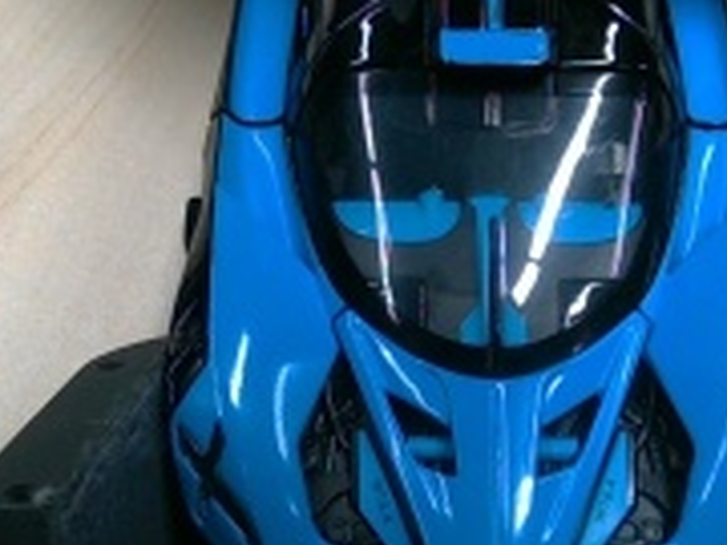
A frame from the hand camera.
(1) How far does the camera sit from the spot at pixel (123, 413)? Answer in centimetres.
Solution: It's about 7.7cm away.
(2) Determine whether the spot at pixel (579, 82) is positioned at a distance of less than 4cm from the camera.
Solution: No.
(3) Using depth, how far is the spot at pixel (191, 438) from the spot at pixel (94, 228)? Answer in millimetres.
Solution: I'd say 58mm.
